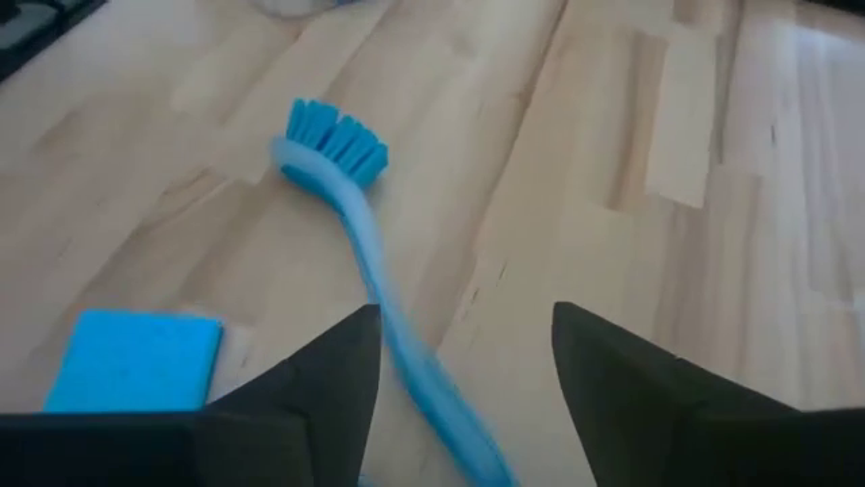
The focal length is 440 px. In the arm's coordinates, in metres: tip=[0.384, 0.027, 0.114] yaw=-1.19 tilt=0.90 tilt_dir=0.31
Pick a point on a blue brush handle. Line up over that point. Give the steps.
Blue brush handle: pixel (421, 392)
Spot straight below the gripper: (430, 403)
Gap right in the image ≈ -0.004 m
Gap up in the image ≈ 0.005 m
Image right, in the arm's axes = (cos(yaw), sin(yaw)) = (cos(-1.19), sin(-1.19)) = (0.372, -0.928)
Image up, in the arm's axes = (-sin(yaw), cos(yaw)) = (0.928, 0.372)
Move = gap right × image right + gap up × image up = -0.004 × (0.372, -0.928) + 0.005 × (0.928, 0.372) = (0.003, 0.006) m
New position = tip + move = (0.384, 0.027) + (0.003, 0.006) = (0.387, 0.033) m
Length of the move = √(0.003² + 0.006²) = 0.007 m
Lined up already (within 0.02 m)? 0.007 < 0.02, so yes
